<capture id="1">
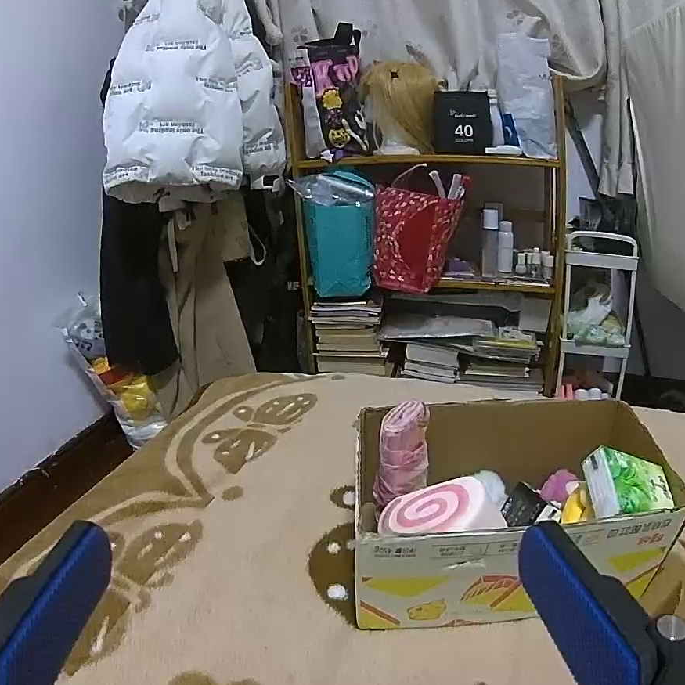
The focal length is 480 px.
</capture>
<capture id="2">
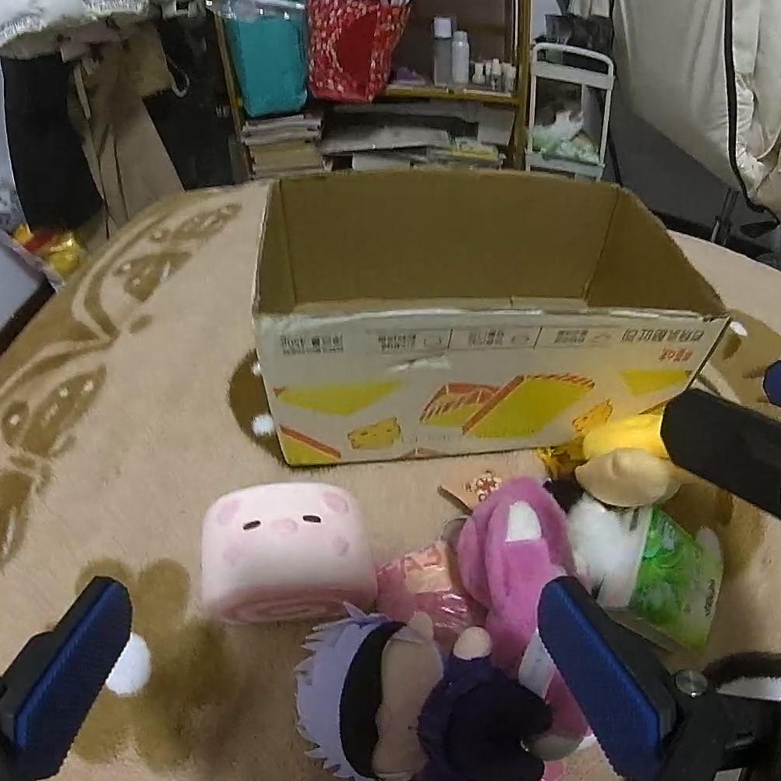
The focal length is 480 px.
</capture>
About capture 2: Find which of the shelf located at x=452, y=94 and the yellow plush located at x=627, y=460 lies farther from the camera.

the shelf

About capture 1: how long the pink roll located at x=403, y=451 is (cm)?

7.0 cm

